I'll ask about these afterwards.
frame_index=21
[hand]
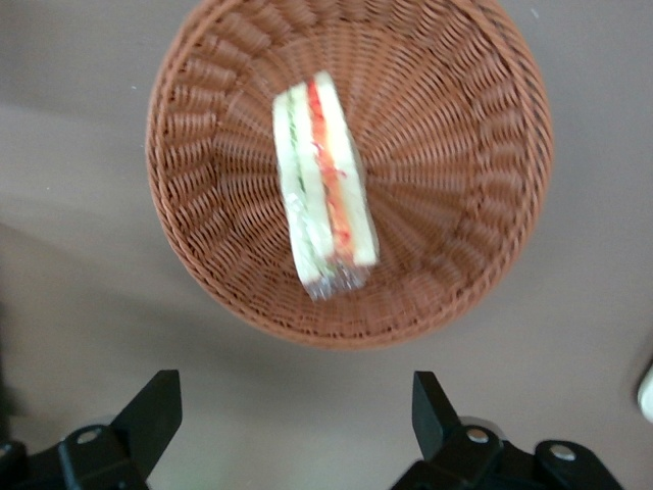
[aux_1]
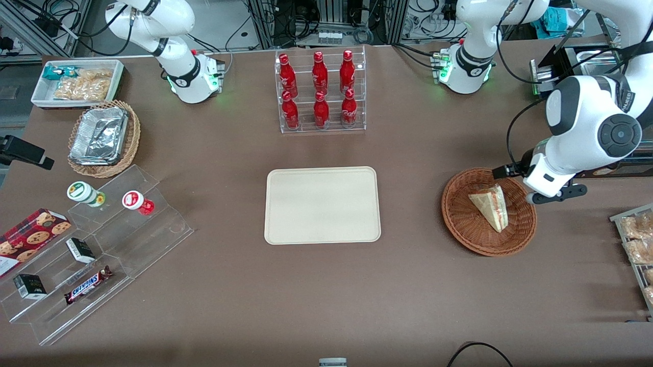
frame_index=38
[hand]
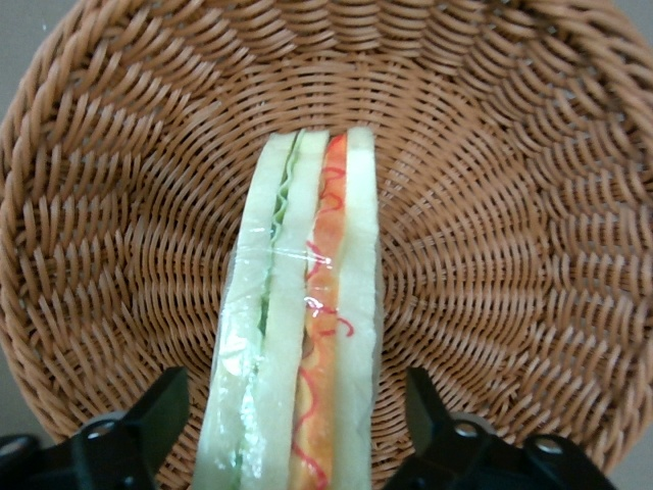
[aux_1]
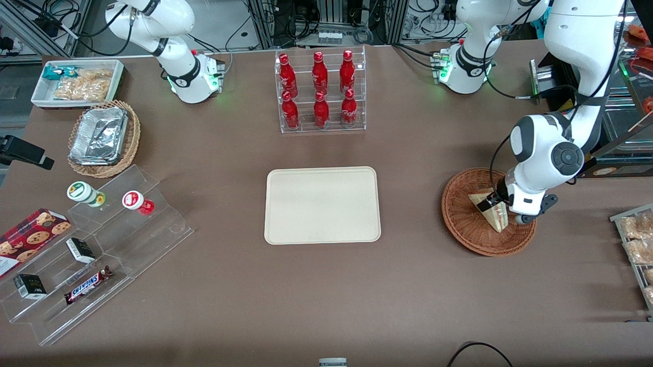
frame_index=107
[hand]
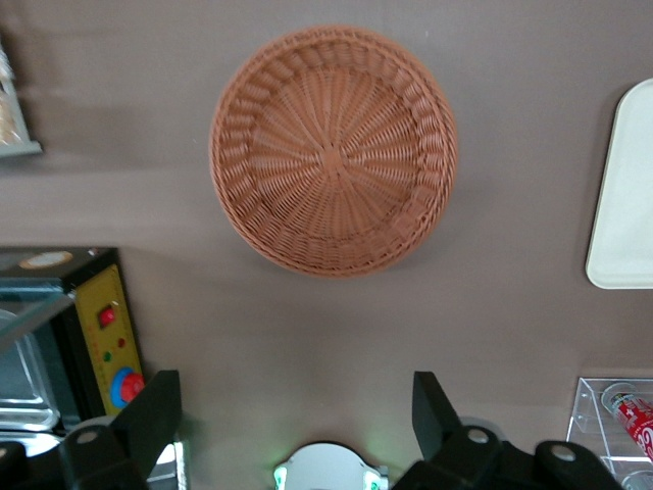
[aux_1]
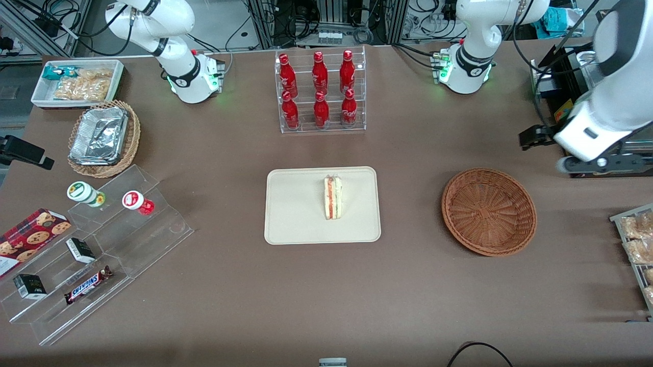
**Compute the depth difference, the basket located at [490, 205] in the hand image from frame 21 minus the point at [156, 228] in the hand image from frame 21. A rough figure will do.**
-59 millimeters

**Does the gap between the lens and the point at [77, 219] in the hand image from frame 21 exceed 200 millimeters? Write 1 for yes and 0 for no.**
1

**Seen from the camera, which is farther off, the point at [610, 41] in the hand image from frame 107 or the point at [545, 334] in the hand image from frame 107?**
The point at [545, 334] in the hand image from frame 107

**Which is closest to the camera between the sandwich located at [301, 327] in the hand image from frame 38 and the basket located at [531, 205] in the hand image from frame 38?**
The sandwich

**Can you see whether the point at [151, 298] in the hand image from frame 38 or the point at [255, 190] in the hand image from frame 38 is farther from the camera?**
The point at [151, 298] in the hand image from frame 38

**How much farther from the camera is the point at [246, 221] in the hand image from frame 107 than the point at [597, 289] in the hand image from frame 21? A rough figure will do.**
148 millimeters

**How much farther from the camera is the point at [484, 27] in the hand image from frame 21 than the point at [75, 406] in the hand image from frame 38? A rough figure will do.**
66 millimeters

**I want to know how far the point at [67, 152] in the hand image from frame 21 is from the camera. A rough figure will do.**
348 millimeters

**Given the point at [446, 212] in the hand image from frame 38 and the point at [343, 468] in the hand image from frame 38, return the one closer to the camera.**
The point at [343, 468] in the hand image from frame 38

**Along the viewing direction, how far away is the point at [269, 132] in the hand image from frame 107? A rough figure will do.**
510 millimeters

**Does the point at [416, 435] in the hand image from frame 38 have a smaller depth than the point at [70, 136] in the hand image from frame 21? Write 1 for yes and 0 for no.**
1

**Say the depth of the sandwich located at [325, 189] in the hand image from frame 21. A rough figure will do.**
250 millimeters

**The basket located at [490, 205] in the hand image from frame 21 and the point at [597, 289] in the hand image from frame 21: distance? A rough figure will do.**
153 millimeters

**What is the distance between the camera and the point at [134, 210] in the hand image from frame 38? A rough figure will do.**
197 millimeters

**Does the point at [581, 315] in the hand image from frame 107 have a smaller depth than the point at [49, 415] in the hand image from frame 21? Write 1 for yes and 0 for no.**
0

